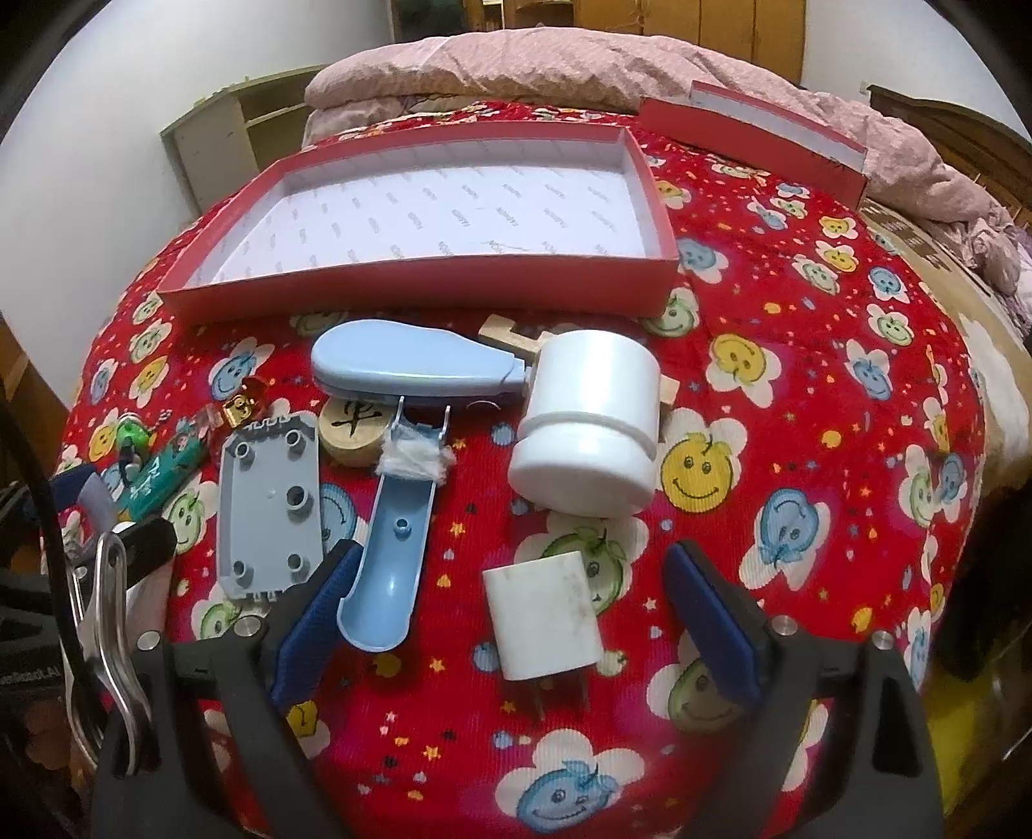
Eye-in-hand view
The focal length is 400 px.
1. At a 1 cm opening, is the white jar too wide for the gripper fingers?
yes
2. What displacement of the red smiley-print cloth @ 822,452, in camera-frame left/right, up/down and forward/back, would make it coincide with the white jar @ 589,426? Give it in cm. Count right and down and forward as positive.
(-10.0, -0.9, -2.3)
